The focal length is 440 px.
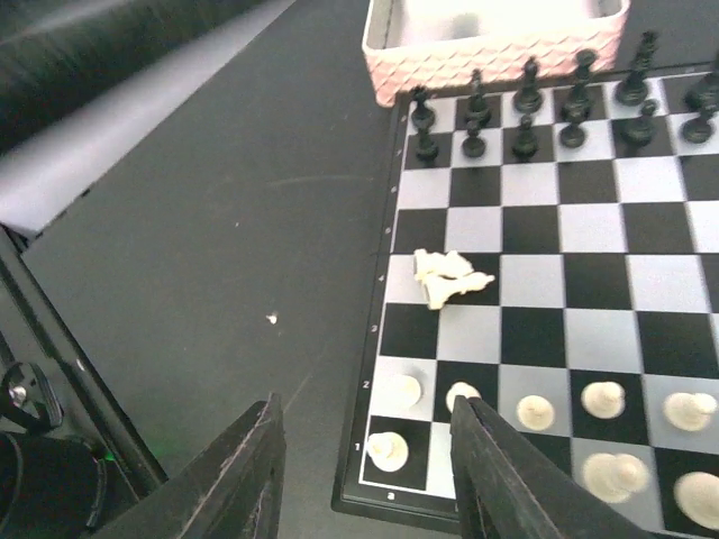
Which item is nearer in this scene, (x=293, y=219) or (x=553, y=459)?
(x=553, y=459)

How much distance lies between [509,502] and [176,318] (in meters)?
0.291

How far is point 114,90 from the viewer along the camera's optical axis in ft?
1.459

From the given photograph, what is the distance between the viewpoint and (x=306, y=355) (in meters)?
0.270

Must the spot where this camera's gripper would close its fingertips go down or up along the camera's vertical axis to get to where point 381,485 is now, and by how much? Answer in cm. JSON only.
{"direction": "down", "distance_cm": 7.0}

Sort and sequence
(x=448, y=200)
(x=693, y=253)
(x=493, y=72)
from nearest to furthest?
(x=693, y=253) → (x=448, y=200) → (x=493, y=72)

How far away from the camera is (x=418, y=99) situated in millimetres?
295

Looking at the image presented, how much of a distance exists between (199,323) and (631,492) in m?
0.260

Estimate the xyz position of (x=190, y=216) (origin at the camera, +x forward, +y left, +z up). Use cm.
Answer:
(35.6, 13.3, 4.4)

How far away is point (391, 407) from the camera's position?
0.226 m

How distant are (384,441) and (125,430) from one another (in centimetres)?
17.7

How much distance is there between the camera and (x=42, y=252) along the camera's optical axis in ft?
1.276

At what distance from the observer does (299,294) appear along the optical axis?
0.291 meters

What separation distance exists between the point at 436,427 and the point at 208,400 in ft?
0.473

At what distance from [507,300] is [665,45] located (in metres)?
0.230

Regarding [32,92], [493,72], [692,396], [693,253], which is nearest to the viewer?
[692,396]

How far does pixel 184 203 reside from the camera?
36.5 cm

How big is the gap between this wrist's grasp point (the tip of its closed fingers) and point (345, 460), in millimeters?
140

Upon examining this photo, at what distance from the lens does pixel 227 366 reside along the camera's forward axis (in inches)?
11.07

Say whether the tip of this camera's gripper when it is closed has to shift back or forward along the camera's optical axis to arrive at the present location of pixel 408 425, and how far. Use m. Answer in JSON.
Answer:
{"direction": "forward", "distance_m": 0.124}

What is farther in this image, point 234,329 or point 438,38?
point 438,38

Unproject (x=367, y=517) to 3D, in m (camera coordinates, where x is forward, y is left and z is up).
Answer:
(0.207, -0.006, -0.117)

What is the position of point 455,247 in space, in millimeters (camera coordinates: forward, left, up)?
(258, -59, 14)

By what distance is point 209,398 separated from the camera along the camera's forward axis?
274 mm

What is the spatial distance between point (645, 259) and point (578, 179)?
0.061 meters

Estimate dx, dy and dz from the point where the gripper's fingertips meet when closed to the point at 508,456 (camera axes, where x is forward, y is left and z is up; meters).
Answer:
(-0.031, -0.020, 0.006)

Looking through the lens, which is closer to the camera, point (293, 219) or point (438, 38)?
point (293, 219)
